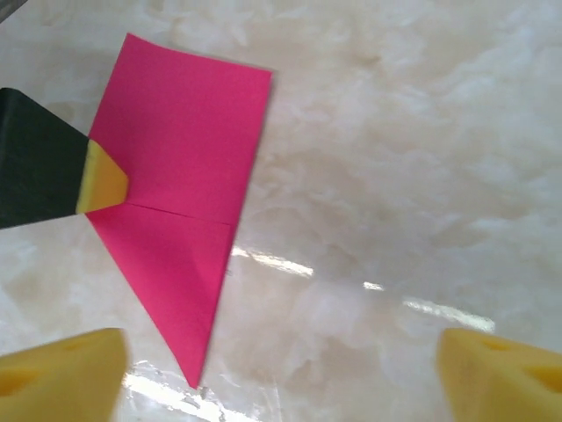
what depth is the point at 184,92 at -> around 8.9 in
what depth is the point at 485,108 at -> around 7.8 in
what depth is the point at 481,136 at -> around 7.7 in
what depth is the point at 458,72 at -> around 8.0 in
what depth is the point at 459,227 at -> around 7.5 in
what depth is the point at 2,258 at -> around 8.9 in
